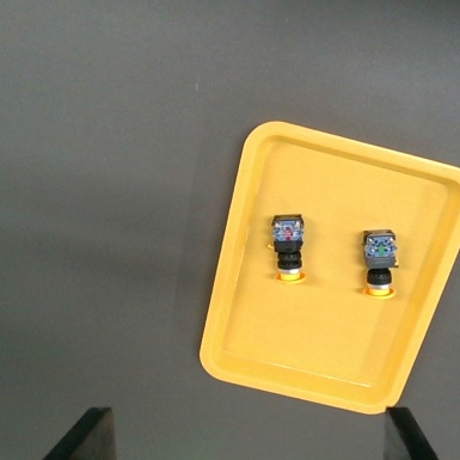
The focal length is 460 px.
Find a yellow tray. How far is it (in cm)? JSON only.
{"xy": [319, 342], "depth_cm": 60.7}
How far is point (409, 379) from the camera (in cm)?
62.0
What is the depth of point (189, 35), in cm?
49.3
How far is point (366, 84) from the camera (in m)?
0.499
